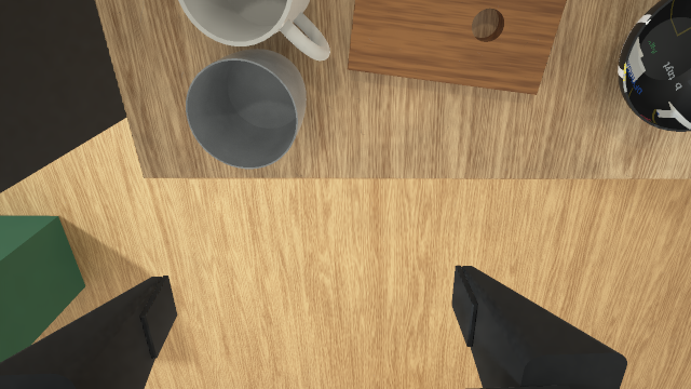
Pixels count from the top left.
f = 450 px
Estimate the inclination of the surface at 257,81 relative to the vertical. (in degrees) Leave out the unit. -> 90
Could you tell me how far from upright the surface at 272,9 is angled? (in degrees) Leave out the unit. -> 90
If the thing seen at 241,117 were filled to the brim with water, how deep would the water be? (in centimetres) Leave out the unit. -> 7.3
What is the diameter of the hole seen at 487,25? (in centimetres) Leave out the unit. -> 2.4
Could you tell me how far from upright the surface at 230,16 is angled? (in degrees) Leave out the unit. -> 0
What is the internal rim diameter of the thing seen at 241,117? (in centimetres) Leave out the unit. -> 8.2
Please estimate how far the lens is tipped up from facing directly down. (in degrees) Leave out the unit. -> 28
